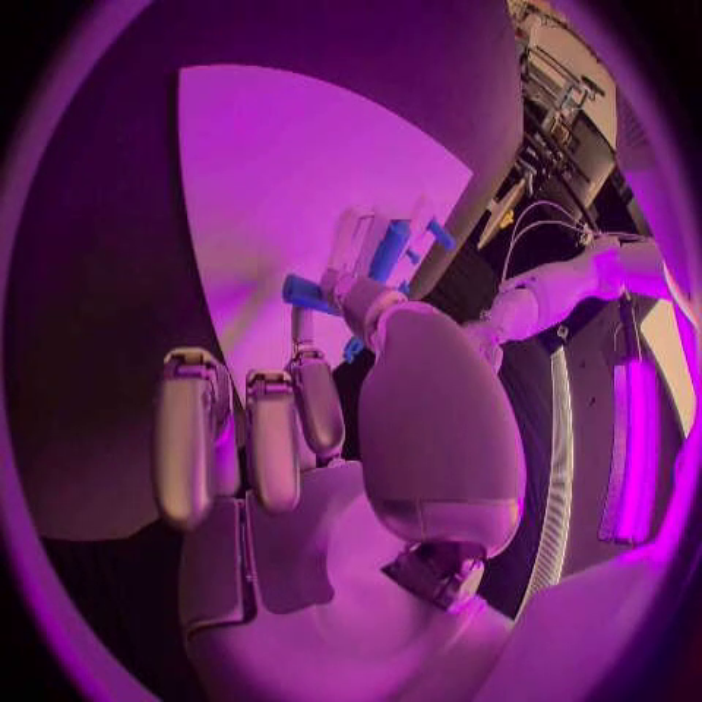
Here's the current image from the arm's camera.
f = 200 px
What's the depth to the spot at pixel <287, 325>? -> 7.4 in or so.
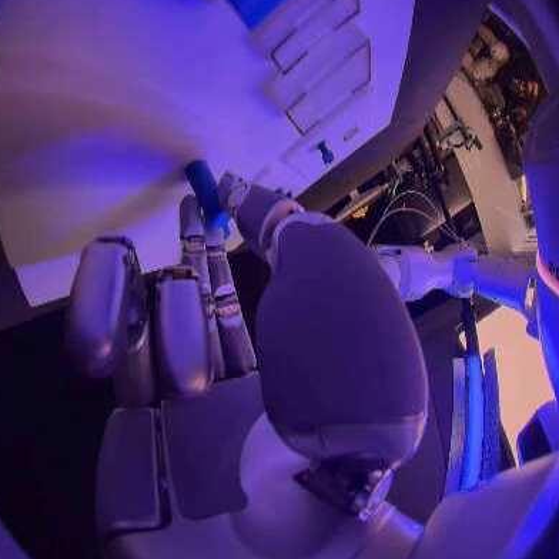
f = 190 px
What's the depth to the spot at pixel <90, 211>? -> 3.3 in or so.
